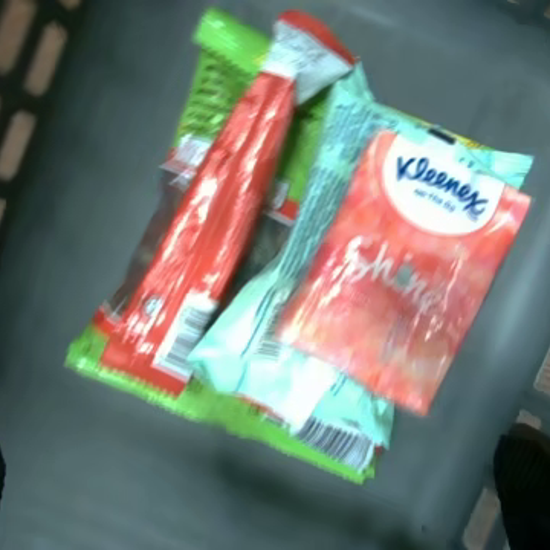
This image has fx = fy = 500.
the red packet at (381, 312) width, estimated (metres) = 0.049
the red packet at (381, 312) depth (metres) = 0.146
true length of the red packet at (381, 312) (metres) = 0.076
